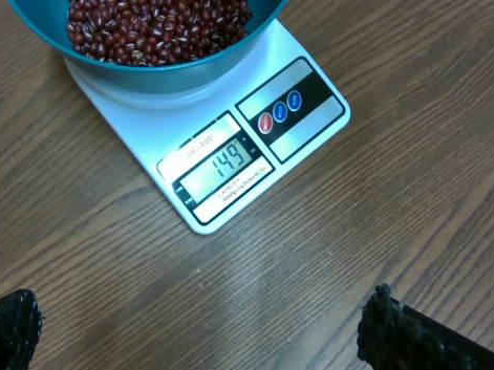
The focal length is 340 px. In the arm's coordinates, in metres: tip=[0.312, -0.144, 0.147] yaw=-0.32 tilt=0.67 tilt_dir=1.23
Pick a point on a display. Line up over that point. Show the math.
Display: pixel (218, 168)
Going straight down, the gripper lands at: (202, 282)
Error right in the image ≈ 0.010 m
Error up in the image ≈ 0.080 m
Image right, in the arm's axes = (cos(yaw), sin(yaw)) = (cos(-0.32), sin(-0.32)) = (0.949, -0.315)
Image up, in the arm's axes = (-sin(yaw), cos(yaw)) = (0.315, 0.949)
Move = error right × image right + error up × image up = 0.010 × (0.949, -0.315) + 0.080 × (0.315, 0.949) = (0.035, 0.073) m
Target = tip + move = (0.312, -0.144) + (0.035, 0.073) = (0.347, -0.071) m
Length of the move = √(0.035² + 0.073²) = 0.081 m
Lined up before moving (within 0.02 m)? 0.081 ≥ 0.02, so no
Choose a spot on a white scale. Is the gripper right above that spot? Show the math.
White scale: pixel (218, 137)
Going straight down, the gripper lands at: (202, 282)
Error right in the image ≈ 0.010 m
Error up in the image ≈ 0.103 m
Image right, in the arm's axes = (cos(yaw), sin(yaw)) = (cos(-0.32), sin(-0.32)) = (0.949, -0.315)
Image up, in the arm's axes = (-sin(yaw), cos(yaw)) = (0.315, 0.949)
Move = error right × image right + error up × image up = 0.010 × (0.949, -0.315) + 0.103 × (0.315, 0.949) = (0.042, 0.095) m
Target = tip + move = (0.312, -0.144) + (0.042, 0.095) = (0.354, -0.049) m
Length of the move = √(0.042² + 0.095²) = 0.104 m
Lined up (within 0.02 m)? 0.104 ≥ 0.02, so no
